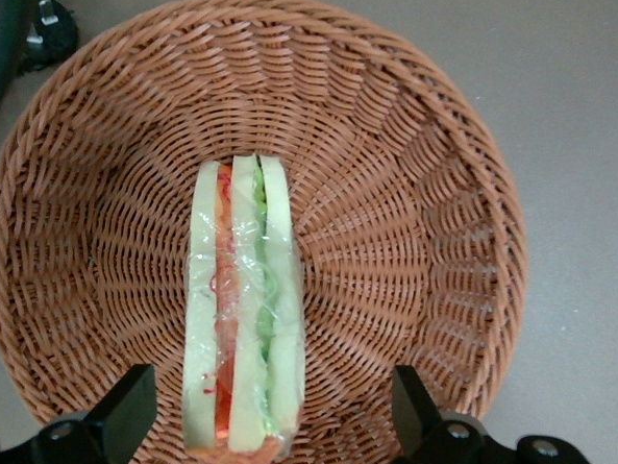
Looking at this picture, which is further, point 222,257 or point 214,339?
point 222,257

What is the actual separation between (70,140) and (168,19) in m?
0.088

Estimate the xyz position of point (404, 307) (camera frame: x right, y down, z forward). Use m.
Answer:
(0.060, 0.047, 0.251)

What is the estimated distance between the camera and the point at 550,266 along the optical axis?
0.855ft

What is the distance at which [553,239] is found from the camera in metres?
0.259

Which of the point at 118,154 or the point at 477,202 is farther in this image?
the point at 118,154

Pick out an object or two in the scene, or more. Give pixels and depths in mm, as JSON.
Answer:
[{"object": "sandwich", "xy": [244, 310], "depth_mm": 170}]

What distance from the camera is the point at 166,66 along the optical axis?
0.222 meters

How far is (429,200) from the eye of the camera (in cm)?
23.8

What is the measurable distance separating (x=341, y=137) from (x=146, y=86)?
0.114 metres

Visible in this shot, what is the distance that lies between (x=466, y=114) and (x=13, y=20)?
25.5cm

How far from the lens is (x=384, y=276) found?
0.247m

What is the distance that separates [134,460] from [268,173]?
0.189m

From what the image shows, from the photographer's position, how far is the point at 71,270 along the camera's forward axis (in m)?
0.254

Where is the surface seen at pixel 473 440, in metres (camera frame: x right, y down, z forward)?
(0.041, 0.052, 0.099)

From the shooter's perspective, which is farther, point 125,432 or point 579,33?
point 579,33

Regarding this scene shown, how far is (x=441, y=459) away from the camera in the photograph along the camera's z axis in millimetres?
92

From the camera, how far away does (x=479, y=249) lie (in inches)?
8.36
